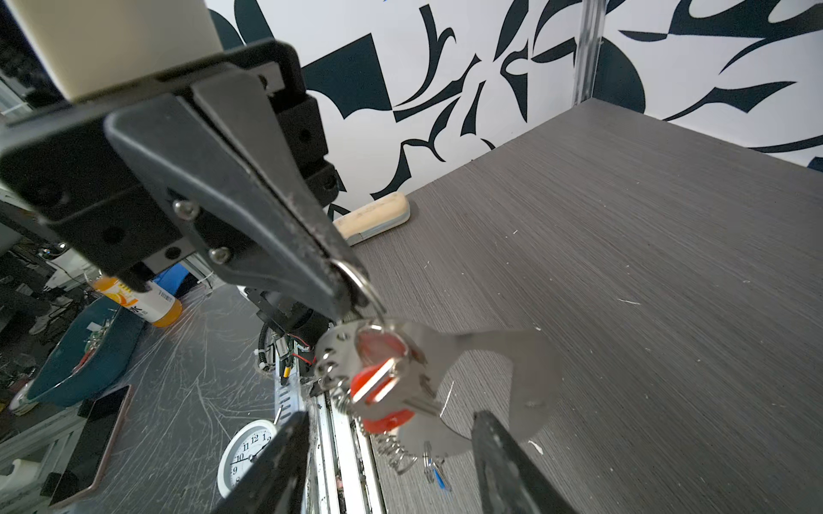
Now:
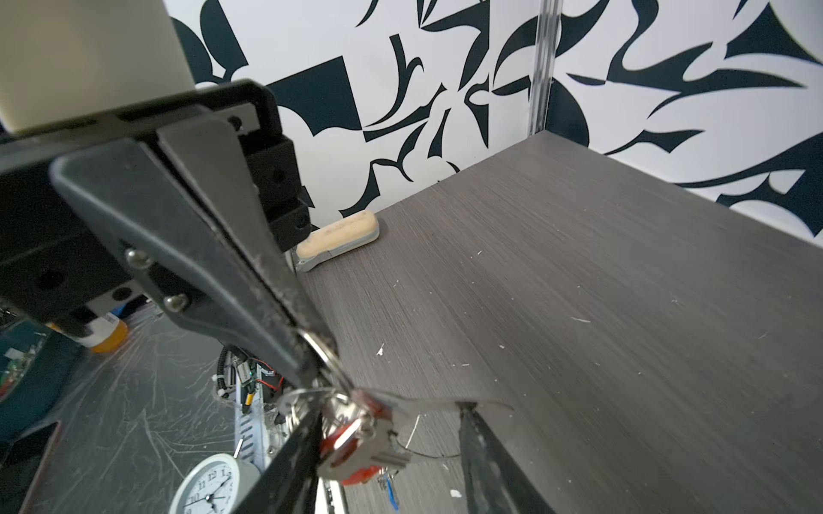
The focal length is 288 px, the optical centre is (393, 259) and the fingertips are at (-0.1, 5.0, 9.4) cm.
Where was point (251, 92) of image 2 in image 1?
[274, 51]
